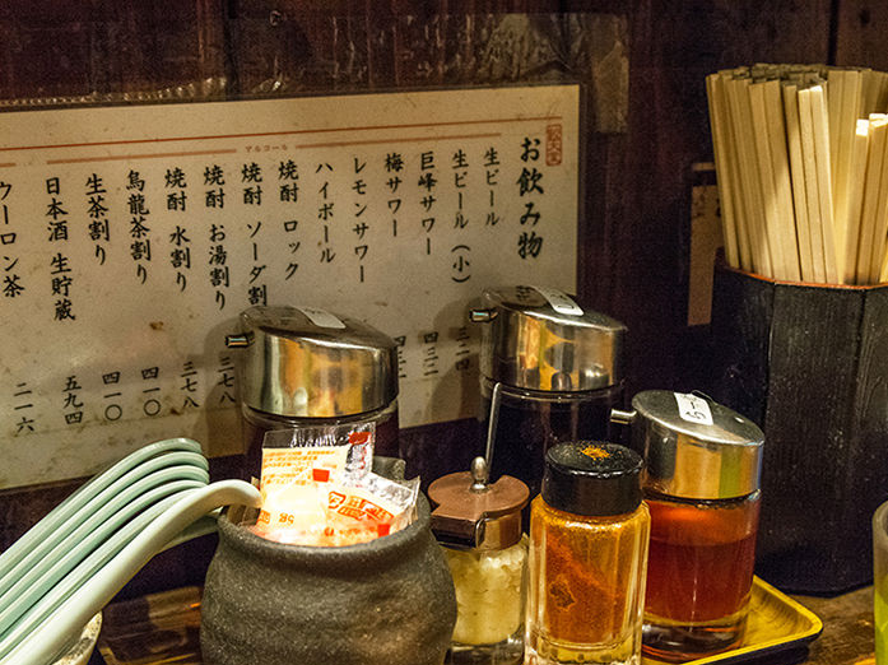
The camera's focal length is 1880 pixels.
Which has the lower depth value, the bundle of chopsticks or the dark ceramic pot?
The dark ceramic pot.
What's the real length of the glass spice bottle at (x=696, y=521), longest dimension? Roughly is fine. Spell it out.
Ten centimetres.
distance the orange spice shaker at (x=587, y=566) and the white condiment jar at (x=484, y=566)
Roughly is fine. Spell it out.
Four centimetres.
